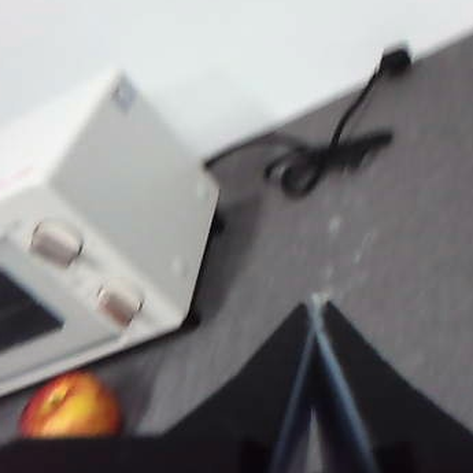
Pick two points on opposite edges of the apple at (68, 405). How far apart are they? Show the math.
Actual span ≈ 7.1 cm
Endpoints: (26, 405), (118, 405)
Span in pixels = 118 - 26 = 92 px
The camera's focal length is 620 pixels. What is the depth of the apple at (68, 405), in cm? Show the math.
Distance = focal length · actual span / span in pixels = 620 · 7.1 / 92 = 47.8 cm
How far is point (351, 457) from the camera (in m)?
0.087
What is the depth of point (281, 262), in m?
0.588
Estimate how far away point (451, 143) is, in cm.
59.7
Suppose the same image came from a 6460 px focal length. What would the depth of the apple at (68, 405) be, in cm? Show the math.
Distance = focal length · actual span / span in pixels = 6460 · 7.1 / 92 = 498.5 cm
